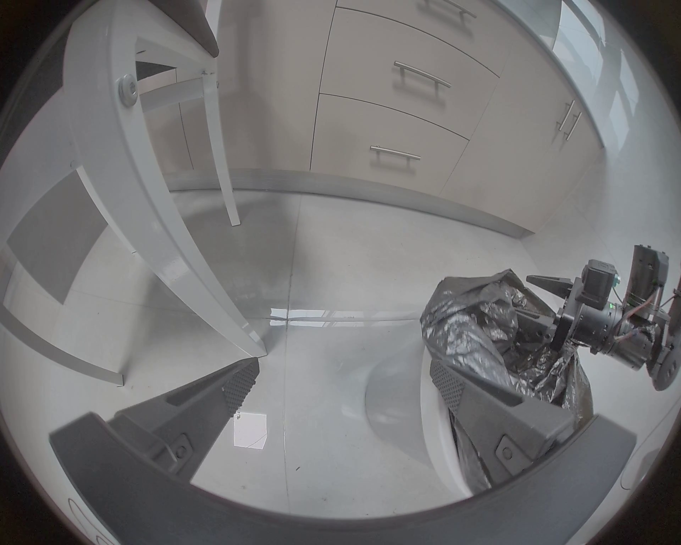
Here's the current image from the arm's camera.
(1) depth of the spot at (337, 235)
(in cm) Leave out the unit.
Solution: 53.0
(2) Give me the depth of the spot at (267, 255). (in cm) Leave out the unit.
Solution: 44.5
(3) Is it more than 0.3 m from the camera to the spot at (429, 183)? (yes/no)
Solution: yes
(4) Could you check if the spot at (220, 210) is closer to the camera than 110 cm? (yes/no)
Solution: yes
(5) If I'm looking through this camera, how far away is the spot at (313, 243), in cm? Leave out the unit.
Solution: 49.3
